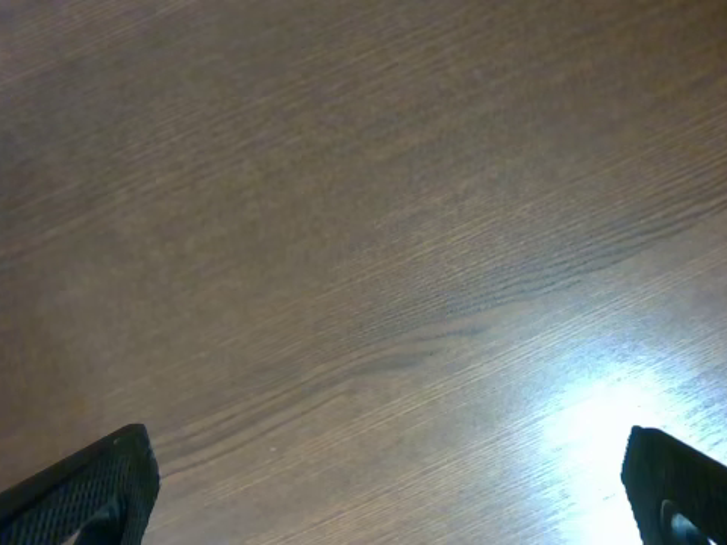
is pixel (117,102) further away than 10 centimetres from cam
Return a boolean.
true
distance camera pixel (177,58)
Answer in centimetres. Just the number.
32.5
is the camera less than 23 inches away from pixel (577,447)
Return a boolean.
true
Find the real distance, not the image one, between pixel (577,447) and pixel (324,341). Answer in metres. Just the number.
0.194
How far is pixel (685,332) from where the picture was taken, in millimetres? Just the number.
336
